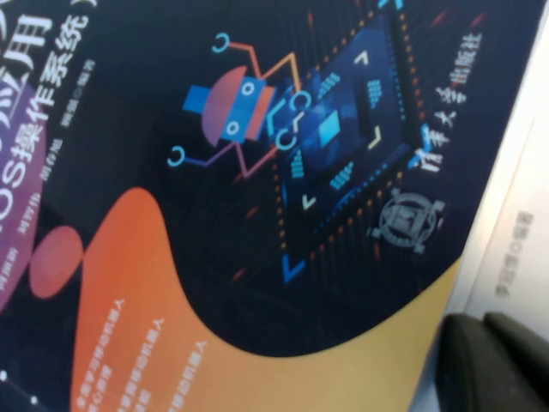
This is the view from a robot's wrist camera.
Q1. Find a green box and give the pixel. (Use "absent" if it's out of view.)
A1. absent

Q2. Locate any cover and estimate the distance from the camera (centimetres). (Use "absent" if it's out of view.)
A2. [256, 172], 14.3 centimeters

